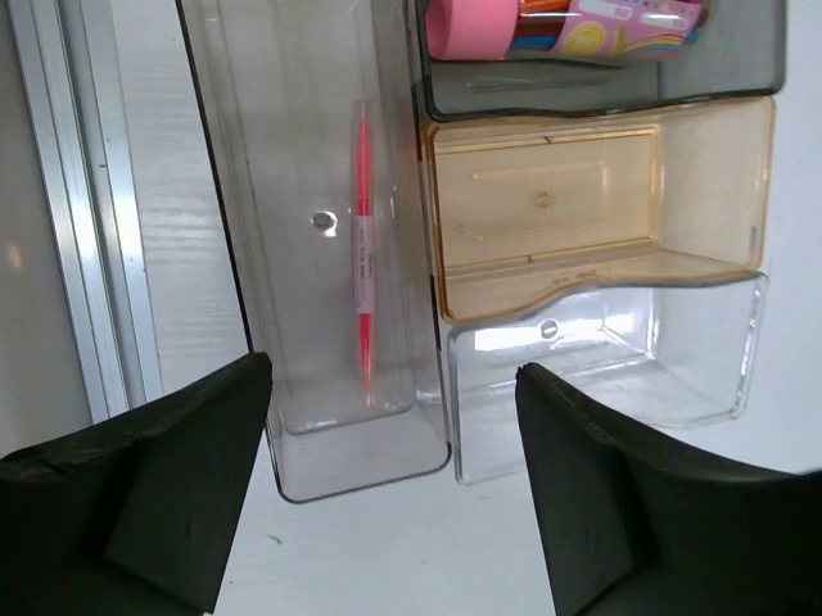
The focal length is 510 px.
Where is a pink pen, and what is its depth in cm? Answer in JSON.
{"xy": [364, 218], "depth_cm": 25.3}
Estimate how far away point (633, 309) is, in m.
0.31
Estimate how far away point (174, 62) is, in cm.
21.8
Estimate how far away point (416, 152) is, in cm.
19.5
